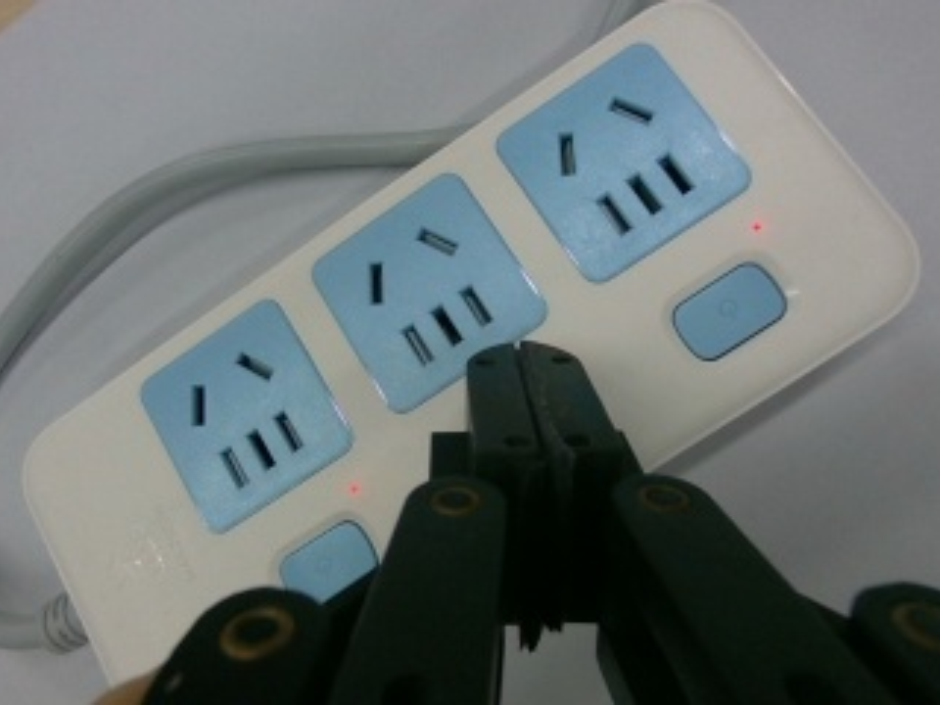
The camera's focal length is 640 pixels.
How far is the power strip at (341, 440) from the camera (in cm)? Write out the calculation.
Real size ≈ 16.4 cm
Opposite edges: (80, 611), (822, 129)
Size in the image = √((822 - 80)² + (611 - 129)²) = 885 px
Depth = focal length × real size / size in the image = 640 × 16.4 / 885 = 11.9 cm
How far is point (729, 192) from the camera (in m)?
0.11
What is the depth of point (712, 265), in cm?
11.0
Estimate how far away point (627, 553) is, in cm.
6.6
